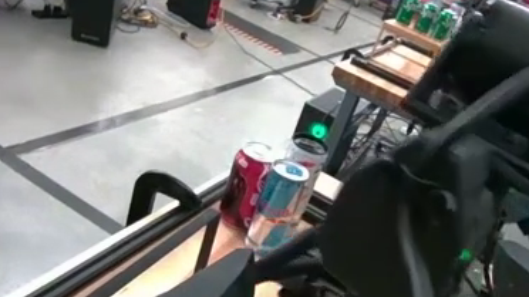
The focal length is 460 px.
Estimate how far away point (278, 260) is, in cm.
31.3
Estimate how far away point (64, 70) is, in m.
2.793
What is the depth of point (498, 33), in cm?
22.8
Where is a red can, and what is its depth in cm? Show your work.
Location: (253, 158)
Opposite edges: (231, 225), (259, 142)
Apparent size = sqrt((259 - 231)**2 + (225 - 142)**2) = 88 px
Physical size ~ 13.1 cm
Depth = focal length * physical size / apparent size = 460 * 13.1 / 88 = 68.5 cm
